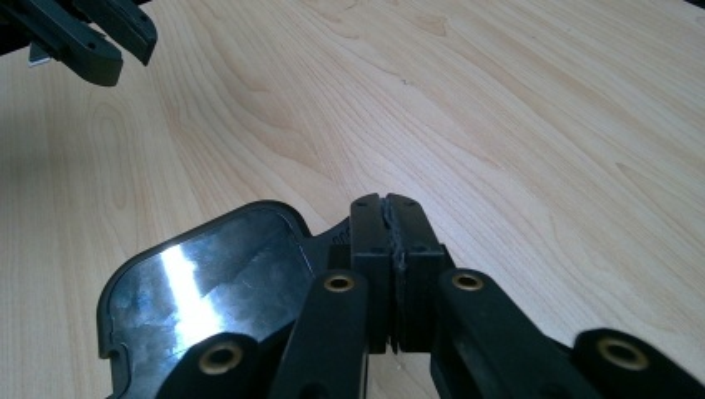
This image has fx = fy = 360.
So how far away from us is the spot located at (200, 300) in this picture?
4.6 in.

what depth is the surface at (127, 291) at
4.7 in.

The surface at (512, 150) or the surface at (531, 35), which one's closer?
The surface at (512, 150).

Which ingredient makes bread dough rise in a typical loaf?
Yeast

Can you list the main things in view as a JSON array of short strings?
["black robot gripper in the foreground", "part of another black gripper at the top left", "shiny flat object with a dark rim", "wood-grain surface"]

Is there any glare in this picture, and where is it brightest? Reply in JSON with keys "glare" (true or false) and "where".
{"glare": true, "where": "on the shiny flat object at the lower left"}

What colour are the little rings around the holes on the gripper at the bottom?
Brass or gold

